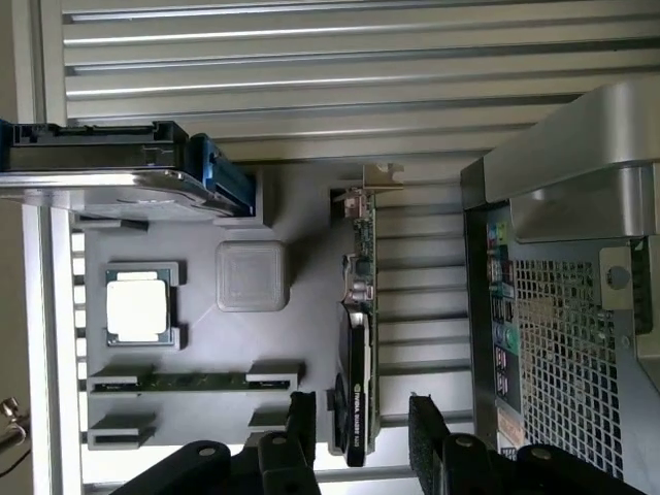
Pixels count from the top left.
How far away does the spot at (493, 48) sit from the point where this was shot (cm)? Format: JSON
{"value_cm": 31.3}
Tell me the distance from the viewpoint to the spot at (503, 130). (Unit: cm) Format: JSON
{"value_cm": 31.2}
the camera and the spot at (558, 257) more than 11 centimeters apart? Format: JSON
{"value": true}
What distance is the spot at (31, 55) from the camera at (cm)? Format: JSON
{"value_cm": 30.9}
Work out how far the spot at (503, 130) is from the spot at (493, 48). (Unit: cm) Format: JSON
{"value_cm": 6.4}
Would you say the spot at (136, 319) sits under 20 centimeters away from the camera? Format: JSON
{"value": false}
